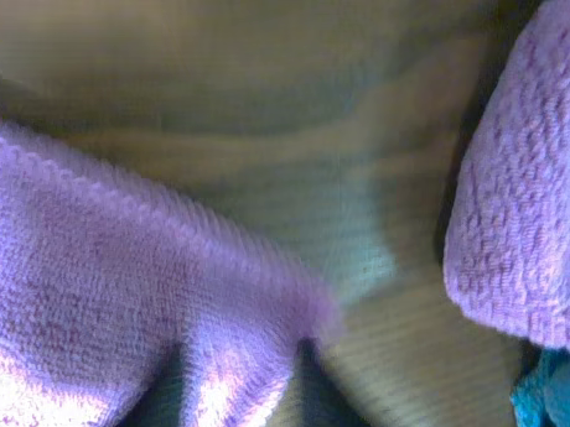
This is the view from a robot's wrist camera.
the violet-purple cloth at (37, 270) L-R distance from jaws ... Left: 1.6in.
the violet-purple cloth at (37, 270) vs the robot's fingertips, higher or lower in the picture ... Higher.
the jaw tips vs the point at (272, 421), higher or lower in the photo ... Higher.
